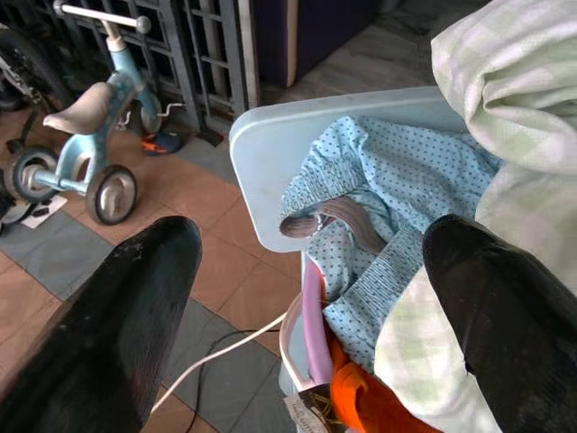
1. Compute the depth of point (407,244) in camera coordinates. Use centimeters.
31.4 centimeters
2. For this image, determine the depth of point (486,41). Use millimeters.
206 millimeters
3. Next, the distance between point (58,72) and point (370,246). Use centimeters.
116.1 centimeters
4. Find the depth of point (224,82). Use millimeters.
1153 millimeters
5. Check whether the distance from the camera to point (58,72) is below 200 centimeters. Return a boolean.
True
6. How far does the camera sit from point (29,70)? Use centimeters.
110.9 centimeters
